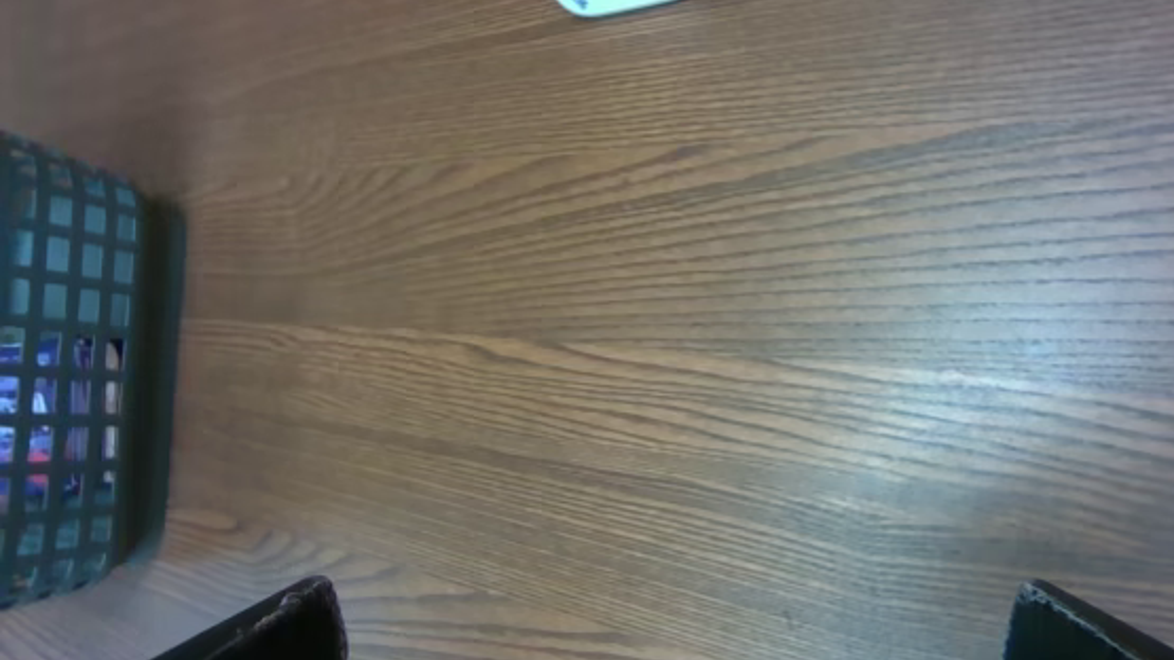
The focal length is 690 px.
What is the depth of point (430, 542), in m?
0.463
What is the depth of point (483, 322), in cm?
45.7
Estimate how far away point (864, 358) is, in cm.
34.4
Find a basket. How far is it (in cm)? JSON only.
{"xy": [92, 261], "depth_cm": 54.4}
